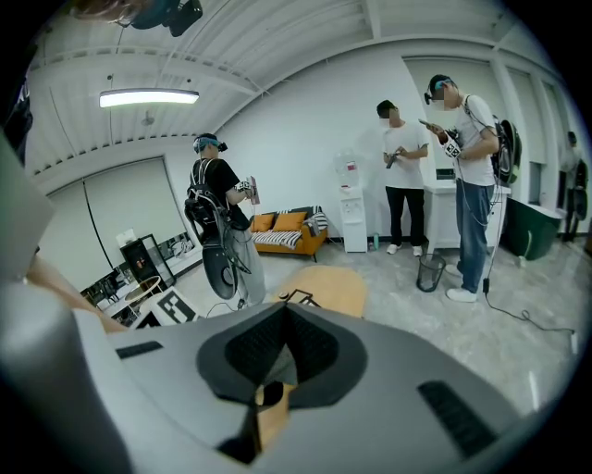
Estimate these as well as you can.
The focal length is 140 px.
- point (182, 262)-point (326, 142) closer to camera: point (326, 142)
- point (332, 213) camera depth: 1.90 m
- point (248, 244) farther than point (286, 294) by: 0.34 m
- camera-to-point (186, 229) distance: 2.50 m
- point (419, 205) range from camera: 1.04 m
- est. distance point (248, 244) to point (332, 213): 1.30 m
